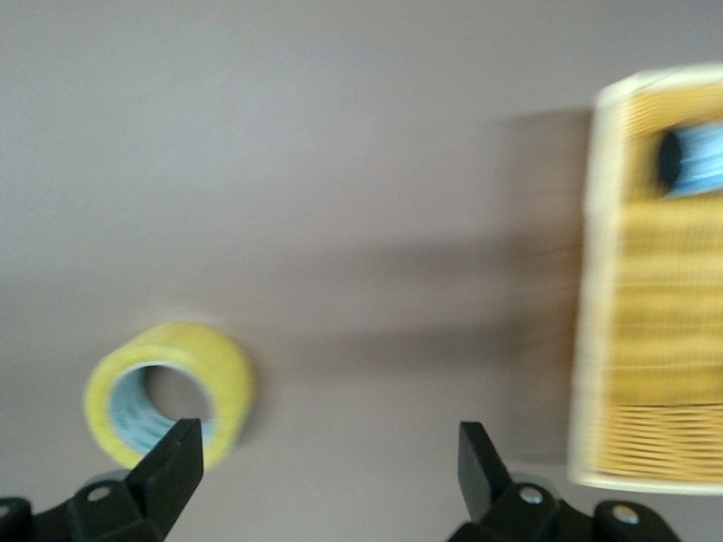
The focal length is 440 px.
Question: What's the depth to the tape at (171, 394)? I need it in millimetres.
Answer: 361

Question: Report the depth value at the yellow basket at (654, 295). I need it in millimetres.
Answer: 338

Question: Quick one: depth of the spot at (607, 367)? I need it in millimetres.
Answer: 350

